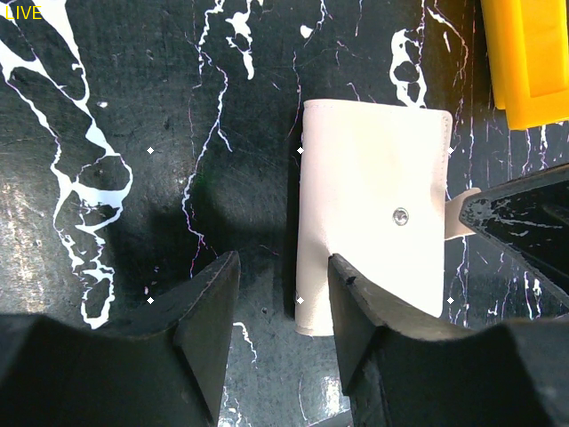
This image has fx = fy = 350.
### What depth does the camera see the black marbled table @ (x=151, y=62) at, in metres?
~0.130 metres.

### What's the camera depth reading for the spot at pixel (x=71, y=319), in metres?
~0.128 metres.

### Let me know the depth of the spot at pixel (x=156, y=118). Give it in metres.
~0.133 metres.

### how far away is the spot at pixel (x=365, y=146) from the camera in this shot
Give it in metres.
~0.153 metres.

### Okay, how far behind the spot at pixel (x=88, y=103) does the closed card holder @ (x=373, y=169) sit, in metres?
~0.033 metres.

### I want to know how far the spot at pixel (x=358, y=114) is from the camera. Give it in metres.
~0.150 metres.

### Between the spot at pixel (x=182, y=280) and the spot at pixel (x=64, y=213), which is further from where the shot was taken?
The spot at pixel (x=182, y=280).

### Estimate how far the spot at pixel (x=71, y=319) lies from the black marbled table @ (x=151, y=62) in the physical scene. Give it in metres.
~0.101 metres.

